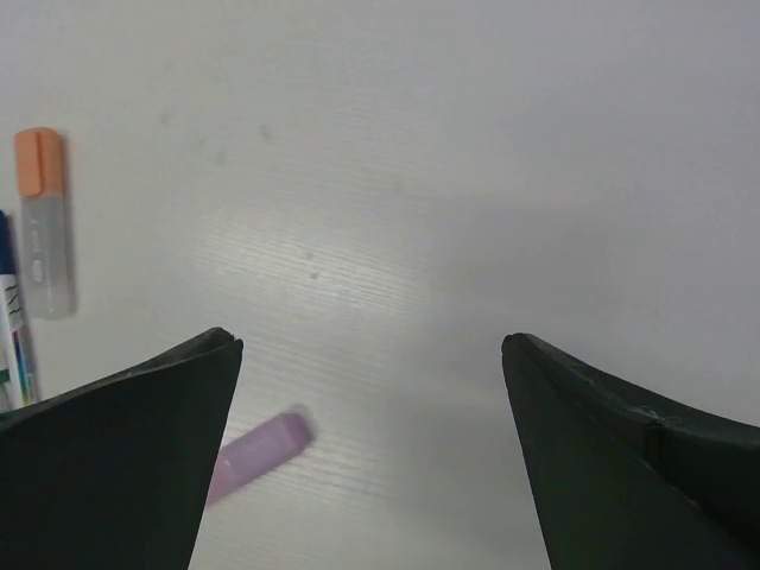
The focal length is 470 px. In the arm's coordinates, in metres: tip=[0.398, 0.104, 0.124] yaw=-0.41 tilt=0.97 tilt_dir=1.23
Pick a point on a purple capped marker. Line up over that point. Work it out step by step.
Purple capped marker: at (261, 447)
Going straight down, the gripper lands at: (392, 335)
Error right in the picture ≈ -0.070 m
Error up in the picture ≈ -0.061 m
Picture right, in the arm's axes = (cos(yaw), sin(yaw)) = (cos(-0.41), sin(-0.41)) = (0.917, -0.399)
Picture up, in the arm's axes = (-sin(yaw), cos(yaw)) = (0.399, 0.917)
Move = error right × picture right + error up × picture up = -0.070 × (0.917, -0.399) + (-0.061) × (0.399, 0.917) = (-0.089, -0.028) m
New position = tip + move = (0.398, 0.104) + (-0.089, -0.028) = (0.309, 0.076) m
Length of the move = √((-0.089)² + (-0.028)²) = 0.093 m
Lined up to begin with (within 0.02 m)? 0.093 ≥ 0.02, so no
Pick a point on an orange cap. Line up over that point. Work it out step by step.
Orange cap: at (38, 160)
Going straight down, the gripper lands at: (392, 335)
Error right in the picture ≈ -0.216 m
Error up in the picture ≈ 0.103 m
Picture right, in the arm's axes = (cos(yaw), sin(yaw)) = (cos(-0.41), sin(-0.41)) = (0.917, -0.399)
Picture up, in the arm's axes = (-sin(yaw), cos(yaw)) = (0.399, 0.917)
Move = error right × picture right + error up × picture up = -0.216 × (0.917, -0.399) + 0.103 × (0.399, 0.917) = (-0.157, 0.181) m
New position = tip + move = (0.398, 0.104) + (-0.157, 0.181) = (0.241, 0.285) m
Length of the move = √((-0.157)² + 0.181²) = 0.240 m
Lined up to begin with (within 0.02 m)? 0.240 ≥ 0.02, so no
